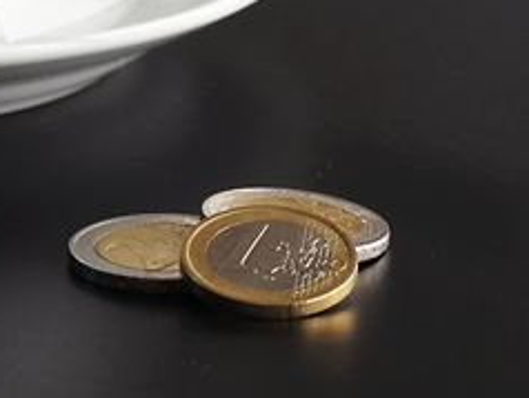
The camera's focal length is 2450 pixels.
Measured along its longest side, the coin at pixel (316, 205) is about 2.6 centimetres.
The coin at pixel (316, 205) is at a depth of 34.3 centimetres.
